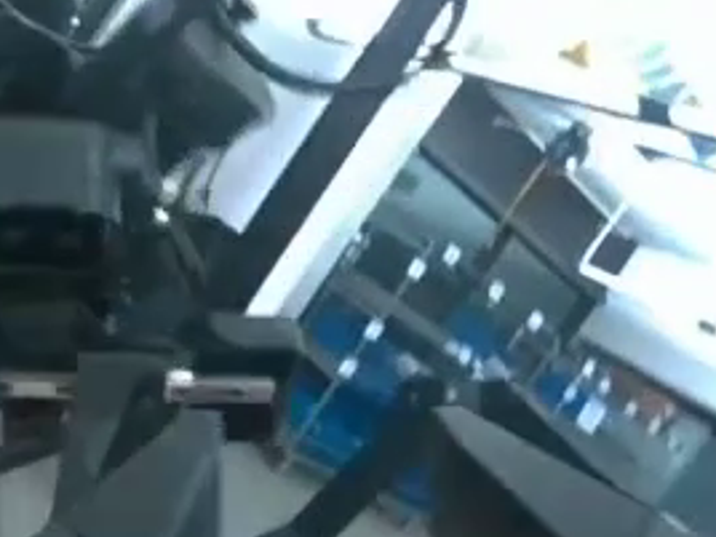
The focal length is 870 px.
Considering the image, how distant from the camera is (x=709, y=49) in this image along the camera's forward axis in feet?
10.025

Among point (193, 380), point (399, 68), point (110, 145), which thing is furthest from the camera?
point (399, 68)

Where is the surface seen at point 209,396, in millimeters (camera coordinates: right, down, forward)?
(-54, 46, 309)

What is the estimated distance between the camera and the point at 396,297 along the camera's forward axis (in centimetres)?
495.1

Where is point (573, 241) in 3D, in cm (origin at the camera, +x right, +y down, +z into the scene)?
(123.0, -15.2, 525.0)

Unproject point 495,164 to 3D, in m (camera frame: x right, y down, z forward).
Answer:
(0.786, -0.610, 5.261)

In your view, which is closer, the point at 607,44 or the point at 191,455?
the point at 191,455

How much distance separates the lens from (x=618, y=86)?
10.709ft

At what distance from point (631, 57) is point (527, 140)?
207.6 centimetres

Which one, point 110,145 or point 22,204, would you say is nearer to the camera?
point 22,204

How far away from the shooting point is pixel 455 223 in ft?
16.923

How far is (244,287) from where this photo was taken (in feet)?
2.604

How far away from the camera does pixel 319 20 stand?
458.6cm

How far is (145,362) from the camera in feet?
0.926

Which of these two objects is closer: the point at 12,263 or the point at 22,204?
the point at 22,204

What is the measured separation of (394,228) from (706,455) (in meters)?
2.002

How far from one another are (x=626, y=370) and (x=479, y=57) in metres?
2.058

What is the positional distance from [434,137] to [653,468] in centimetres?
219.1

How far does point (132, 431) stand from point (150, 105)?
0.122 m

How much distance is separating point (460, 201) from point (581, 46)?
1.974 metres

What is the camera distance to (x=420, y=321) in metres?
5.008

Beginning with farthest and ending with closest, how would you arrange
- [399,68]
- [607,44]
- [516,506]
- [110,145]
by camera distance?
1. [607,44]
2. [399,68]
3. [110,145]
4. [516,506]

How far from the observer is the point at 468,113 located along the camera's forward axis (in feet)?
17.095
